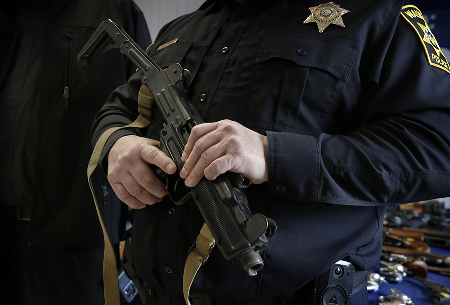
Is the pocket flap at <312, 52> more than 40 inches from where the picture was taken? Answer in JSON.
Answer:
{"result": false}
Please report the distance between the lens and the uniform breast pocket at <296, 81>. Answer in inches. Answer in JSON.
Answer:
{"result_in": 29.2}
How far are point <215, 137> and the pocket flap at <312, 52> from each other in inches? Answer in JSON.
Answer:
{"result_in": 8.6}
